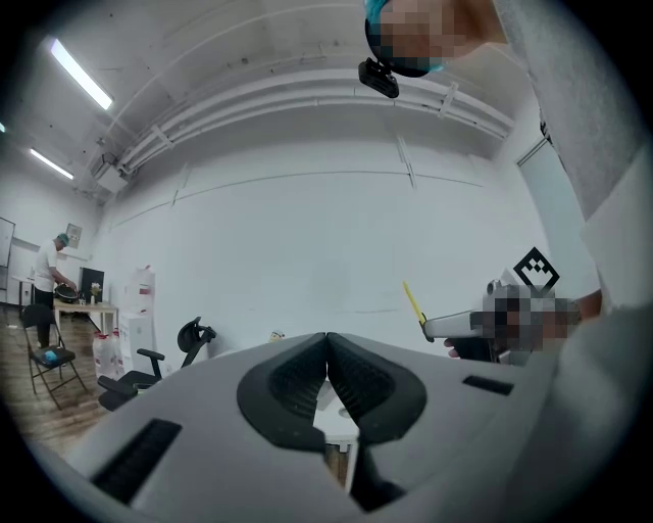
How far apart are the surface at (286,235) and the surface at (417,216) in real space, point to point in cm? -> approximately 99.8 cm
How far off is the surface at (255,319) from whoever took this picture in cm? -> approximately 96.1 cm
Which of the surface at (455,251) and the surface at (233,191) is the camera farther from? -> the surface at (233,191)
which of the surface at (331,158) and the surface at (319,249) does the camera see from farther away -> the surface at (331,158)
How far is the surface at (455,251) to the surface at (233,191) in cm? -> approximately 194.1 cm
